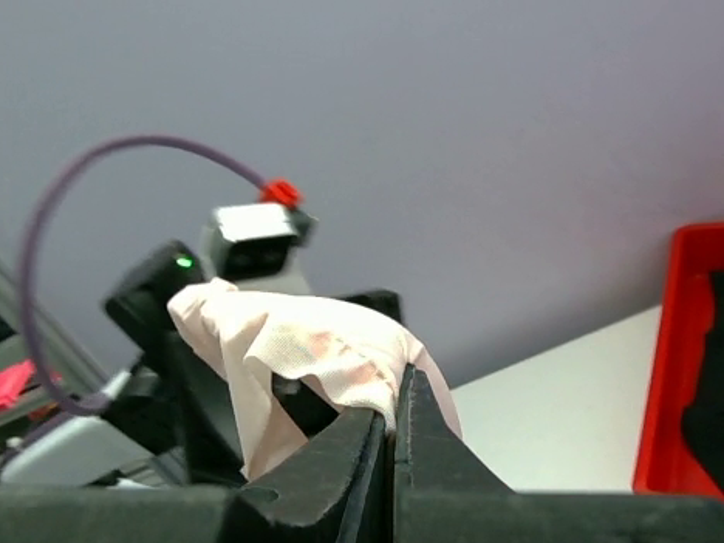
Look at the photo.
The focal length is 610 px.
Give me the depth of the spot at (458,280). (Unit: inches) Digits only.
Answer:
31.3
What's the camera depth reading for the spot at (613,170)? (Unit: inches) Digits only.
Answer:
29.2
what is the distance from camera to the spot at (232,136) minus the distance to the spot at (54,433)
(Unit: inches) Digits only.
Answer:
6.1
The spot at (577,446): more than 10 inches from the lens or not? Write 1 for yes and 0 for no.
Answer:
1
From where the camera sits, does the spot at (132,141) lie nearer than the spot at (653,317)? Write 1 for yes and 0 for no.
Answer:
1
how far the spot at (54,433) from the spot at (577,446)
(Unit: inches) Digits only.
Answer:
20.9
